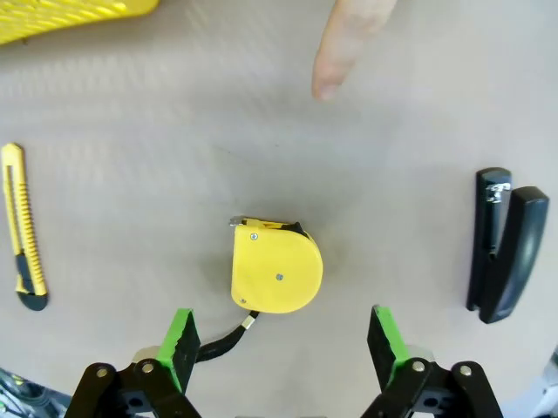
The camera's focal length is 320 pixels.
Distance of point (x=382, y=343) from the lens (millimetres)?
109 millimetres
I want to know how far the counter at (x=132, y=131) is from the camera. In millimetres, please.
185 millimetres
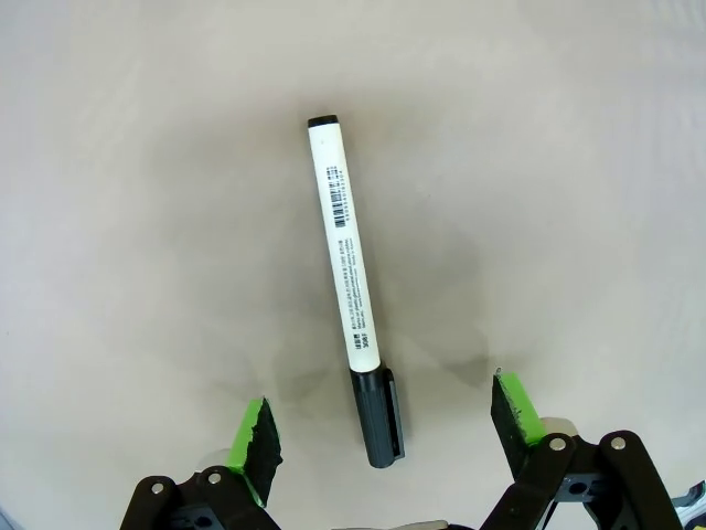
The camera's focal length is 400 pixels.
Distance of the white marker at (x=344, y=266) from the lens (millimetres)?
132 millimetres
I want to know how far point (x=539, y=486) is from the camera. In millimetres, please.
73 millimetres
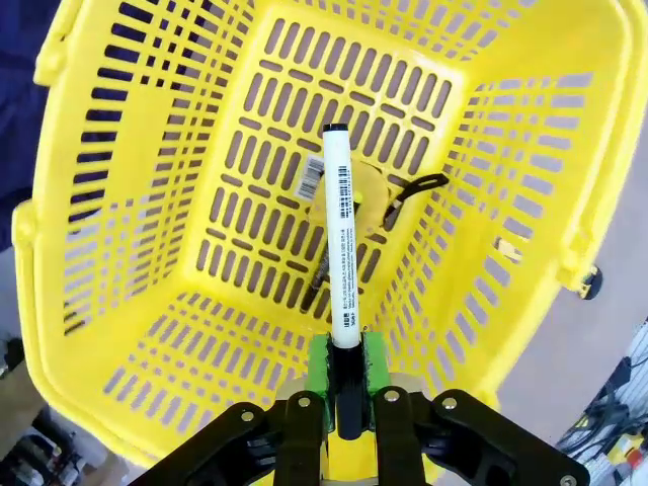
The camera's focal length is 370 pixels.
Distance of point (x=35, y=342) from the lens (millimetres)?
174 millimetres
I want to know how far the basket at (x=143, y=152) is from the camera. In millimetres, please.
218 millimetres
